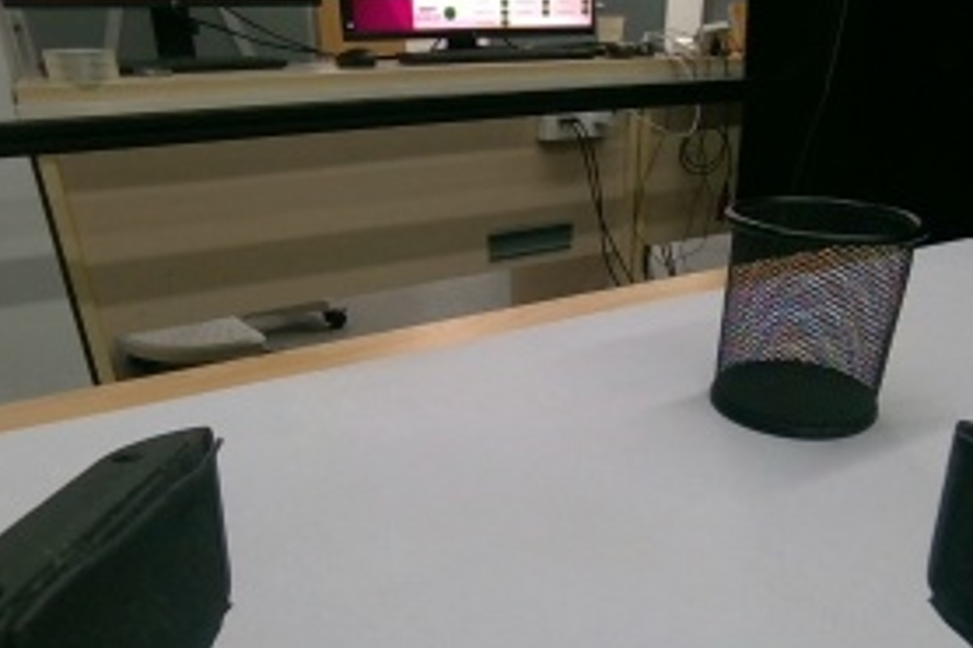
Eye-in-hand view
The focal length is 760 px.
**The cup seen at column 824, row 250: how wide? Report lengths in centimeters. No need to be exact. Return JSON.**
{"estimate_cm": 7}

